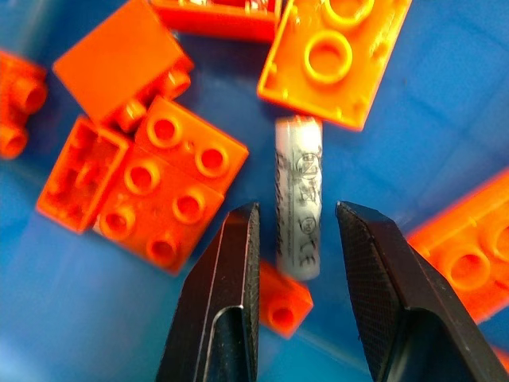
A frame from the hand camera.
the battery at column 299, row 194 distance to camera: 4 in.
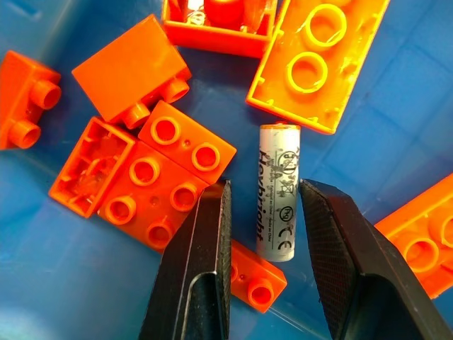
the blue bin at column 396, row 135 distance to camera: 4 in.
